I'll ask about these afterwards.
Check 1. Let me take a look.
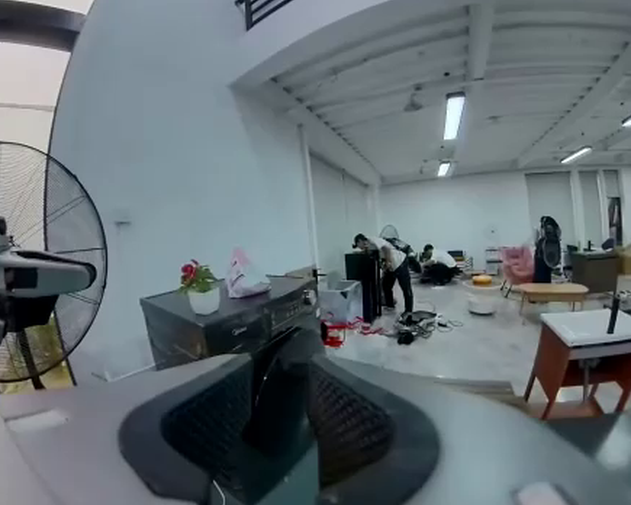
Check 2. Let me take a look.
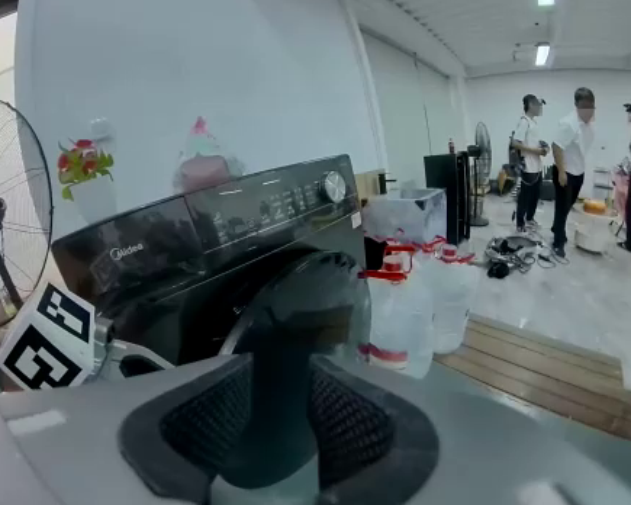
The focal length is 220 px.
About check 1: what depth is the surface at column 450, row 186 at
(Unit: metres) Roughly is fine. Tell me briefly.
Somewhere near 5.1 meters.
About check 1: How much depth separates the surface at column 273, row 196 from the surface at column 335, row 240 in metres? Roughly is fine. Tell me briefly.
1.6 meters behind.
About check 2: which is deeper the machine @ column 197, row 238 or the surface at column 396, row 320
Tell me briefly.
That's the surface at column 396, row 320.
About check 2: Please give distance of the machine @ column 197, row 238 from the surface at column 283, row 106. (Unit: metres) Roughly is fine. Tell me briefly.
approx 1.2 meters
